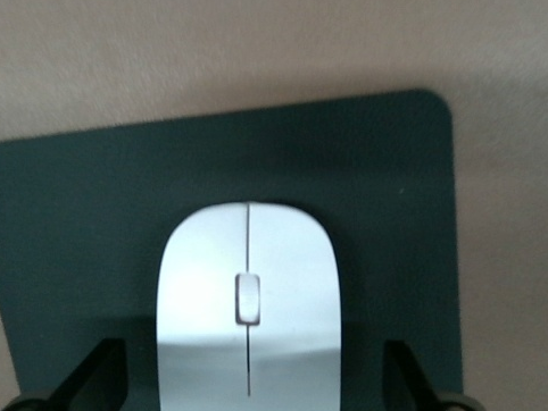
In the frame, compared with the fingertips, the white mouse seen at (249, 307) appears higher.
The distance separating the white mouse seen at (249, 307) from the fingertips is 4.0 cm.
